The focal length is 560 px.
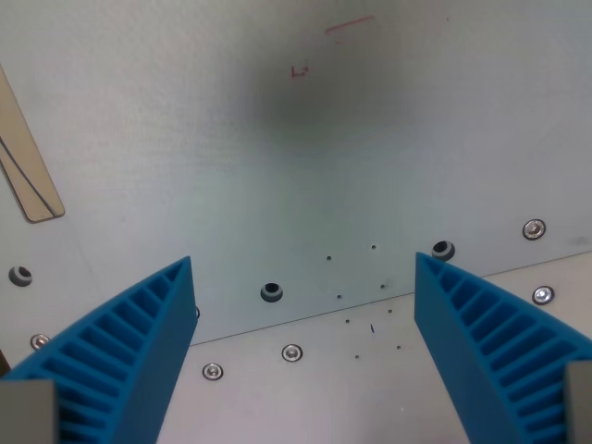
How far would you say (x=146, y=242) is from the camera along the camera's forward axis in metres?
0.361

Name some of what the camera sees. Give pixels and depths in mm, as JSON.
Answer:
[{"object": "tan strip", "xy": [27, 158], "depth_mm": 337}]

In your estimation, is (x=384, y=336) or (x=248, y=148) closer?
(x=248, y=148)

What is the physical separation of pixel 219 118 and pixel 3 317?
0.202 meters

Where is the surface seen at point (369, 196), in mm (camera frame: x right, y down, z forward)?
(45, -24, 352)

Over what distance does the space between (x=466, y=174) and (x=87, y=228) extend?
239mm

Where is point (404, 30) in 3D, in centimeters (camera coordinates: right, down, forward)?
(5.9, -11.3, 31.3)

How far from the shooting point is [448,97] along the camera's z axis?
0.328 metres

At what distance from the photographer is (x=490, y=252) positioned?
1.209 feet

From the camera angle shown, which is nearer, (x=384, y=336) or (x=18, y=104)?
(x=18, y=104)

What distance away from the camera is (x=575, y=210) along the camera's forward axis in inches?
14.08

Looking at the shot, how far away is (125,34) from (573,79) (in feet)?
0.834

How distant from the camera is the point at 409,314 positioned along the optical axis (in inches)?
15.27

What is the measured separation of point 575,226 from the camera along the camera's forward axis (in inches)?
14.25

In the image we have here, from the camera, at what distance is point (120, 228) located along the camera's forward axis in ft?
1.170

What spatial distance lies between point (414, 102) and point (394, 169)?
42 mm

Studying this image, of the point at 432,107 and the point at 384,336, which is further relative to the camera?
the point at 384,336

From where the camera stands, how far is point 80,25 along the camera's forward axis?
12.11 inches
